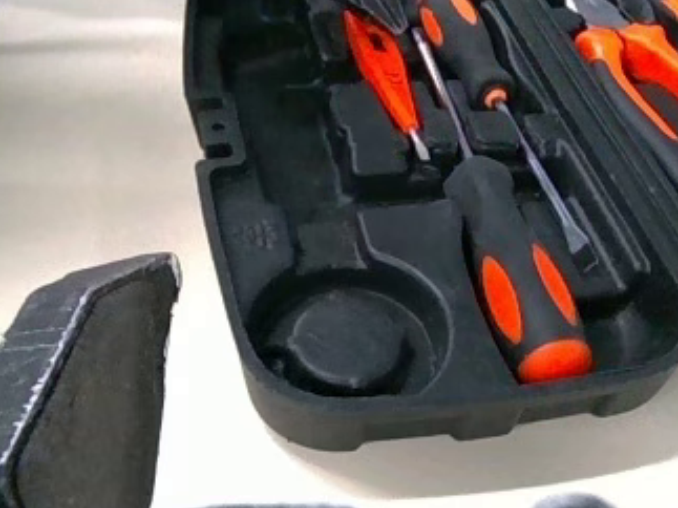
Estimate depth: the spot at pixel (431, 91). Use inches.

It's 12.9 inches away.

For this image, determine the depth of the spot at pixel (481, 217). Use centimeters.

Depth: 26.9 centimeters.

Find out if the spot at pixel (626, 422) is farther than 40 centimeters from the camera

Nope

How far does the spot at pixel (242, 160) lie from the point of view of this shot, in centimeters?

About 27.3 centimeters from the camera.

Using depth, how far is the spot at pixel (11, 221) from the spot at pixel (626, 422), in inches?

Roughly 8.4 inches.

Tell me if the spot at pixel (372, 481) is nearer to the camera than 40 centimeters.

Yep

